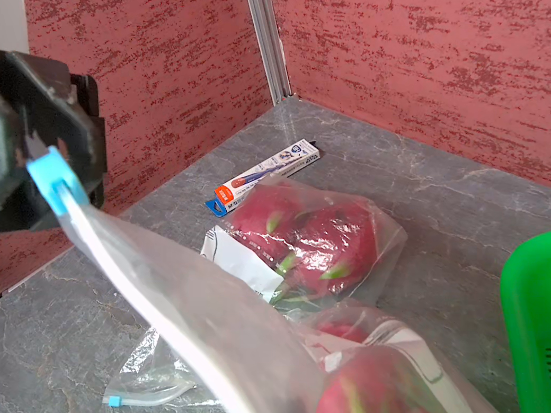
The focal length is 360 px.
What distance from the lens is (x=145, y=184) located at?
0.731 m

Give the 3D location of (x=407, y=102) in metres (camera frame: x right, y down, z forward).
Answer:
(0.217, -0.157, 0.584)

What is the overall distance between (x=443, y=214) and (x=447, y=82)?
0.592 feet

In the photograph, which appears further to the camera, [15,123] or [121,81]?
[121,81]

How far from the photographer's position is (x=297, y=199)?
0.409 m

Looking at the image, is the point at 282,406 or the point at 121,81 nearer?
the point at 282,406

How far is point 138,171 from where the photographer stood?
0.711 metres

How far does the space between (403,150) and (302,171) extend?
0.167 metres

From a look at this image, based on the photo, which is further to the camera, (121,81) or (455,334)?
(121,81)

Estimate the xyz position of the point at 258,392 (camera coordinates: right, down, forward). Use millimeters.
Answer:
(-4, 37, 75)

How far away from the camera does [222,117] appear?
0.784 m

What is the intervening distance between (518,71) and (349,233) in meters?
0.284

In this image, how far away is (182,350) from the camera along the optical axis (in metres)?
0.073

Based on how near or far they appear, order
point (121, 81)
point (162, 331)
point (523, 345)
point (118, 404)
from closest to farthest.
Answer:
point (162, 331) < point (523, 345) < point (118, 404) < point (121, 81)

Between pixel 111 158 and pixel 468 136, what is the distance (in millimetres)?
607

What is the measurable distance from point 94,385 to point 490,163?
60.0 centimetres

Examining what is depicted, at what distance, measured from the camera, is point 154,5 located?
61.7cm

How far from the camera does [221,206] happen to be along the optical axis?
584 millimetres

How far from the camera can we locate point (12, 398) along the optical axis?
17.17 inches

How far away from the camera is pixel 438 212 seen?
47.1 cm

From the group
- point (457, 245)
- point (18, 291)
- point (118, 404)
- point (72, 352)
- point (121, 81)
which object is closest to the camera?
point (118, 404)

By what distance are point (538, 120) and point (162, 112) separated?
0.605m

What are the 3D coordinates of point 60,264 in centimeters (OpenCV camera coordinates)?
(-35.1, 8.9, 58.7)
